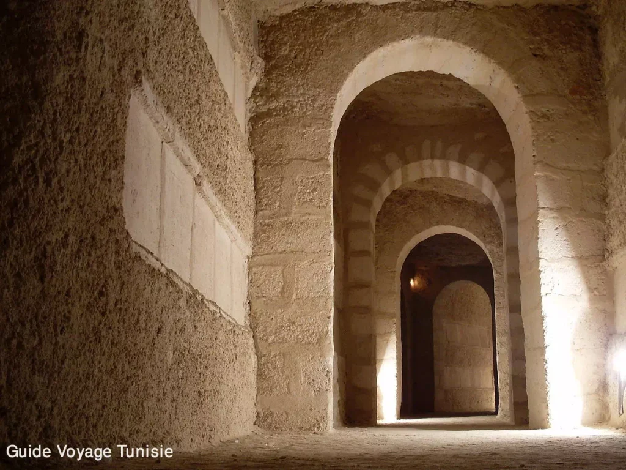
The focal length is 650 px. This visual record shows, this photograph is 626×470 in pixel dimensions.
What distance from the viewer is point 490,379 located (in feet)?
43.6

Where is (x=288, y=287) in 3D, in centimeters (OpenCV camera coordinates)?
(-14, 30, 377)

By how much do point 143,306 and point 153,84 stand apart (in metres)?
0.73

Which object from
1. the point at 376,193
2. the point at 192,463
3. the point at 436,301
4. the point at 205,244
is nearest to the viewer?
the point at 192,463

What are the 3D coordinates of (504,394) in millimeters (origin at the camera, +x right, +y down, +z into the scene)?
(2249, 1875, 7695)

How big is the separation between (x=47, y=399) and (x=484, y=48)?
3.51m

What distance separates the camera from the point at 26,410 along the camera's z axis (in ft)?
4.18

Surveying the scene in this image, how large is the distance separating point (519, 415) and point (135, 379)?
513cm

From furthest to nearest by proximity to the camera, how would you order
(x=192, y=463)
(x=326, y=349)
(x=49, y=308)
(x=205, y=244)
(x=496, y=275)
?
(x=496, y=275), (x=326, y=349), (x=205, y=244), (x=192, y=463), (x=49, y=308)

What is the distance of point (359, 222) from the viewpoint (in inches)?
251

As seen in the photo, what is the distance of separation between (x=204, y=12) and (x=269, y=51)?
1.16 m

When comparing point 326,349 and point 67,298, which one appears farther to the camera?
point 326,349

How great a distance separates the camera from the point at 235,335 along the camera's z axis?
3.25 metres

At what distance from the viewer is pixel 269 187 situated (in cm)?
393

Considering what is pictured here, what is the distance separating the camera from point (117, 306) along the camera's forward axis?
5.67 feet

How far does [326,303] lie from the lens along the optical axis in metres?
3.74

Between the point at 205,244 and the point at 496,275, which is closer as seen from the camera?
the point at 205,244

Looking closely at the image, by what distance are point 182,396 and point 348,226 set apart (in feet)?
13.9

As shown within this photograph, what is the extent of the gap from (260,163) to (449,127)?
310cm

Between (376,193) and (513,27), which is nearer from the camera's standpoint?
(513,27)

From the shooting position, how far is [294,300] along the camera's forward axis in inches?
148

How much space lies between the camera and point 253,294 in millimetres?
3791

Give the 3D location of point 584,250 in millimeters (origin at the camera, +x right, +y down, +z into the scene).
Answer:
(1569, 90, 3783)
